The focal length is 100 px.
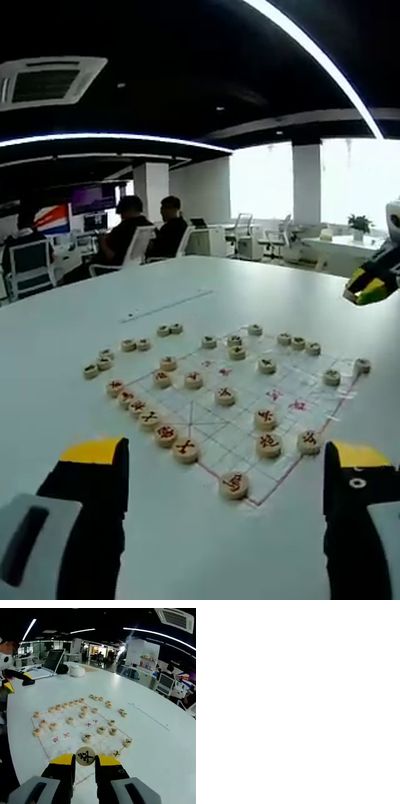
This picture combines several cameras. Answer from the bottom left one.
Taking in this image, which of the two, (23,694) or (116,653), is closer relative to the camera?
(23,694)

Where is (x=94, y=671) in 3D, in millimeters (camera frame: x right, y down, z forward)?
(-34, -417, 1116)

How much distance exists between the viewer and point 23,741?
202 mm

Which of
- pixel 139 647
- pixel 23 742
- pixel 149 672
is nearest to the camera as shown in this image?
pixel 23 742

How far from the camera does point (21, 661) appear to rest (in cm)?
357.3

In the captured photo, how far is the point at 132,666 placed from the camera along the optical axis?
11.840 feet

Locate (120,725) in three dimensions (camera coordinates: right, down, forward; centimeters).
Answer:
(8.5, 7.4, 35.4)

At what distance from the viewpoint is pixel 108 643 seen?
540.7 centimetres

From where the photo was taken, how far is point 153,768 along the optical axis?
0.208 metres

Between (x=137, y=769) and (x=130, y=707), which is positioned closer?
(x=137, y=769)

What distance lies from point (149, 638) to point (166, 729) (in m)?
5.523

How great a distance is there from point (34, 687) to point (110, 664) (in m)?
5.785

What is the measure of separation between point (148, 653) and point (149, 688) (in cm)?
163.7

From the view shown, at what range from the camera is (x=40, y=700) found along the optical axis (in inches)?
15.57

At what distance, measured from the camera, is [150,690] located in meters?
0.899

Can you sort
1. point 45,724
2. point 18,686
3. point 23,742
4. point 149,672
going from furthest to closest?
1. point 149,672
2. point 18,686
3. point 45,724
4. point 23,742

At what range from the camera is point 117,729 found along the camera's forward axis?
33.7 cm

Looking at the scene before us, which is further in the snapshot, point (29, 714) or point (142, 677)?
point (142, 677)

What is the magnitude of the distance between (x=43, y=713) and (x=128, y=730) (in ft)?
1.085

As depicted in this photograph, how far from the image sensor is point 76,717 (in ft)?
1.153

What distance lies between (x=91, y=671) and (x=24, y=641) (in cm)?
618.3

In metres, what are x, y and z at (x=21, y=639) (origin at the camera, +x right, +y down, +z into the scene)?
(-4.441, -4.217, 3.441)

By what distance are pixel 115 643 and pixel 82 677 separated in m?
5.962
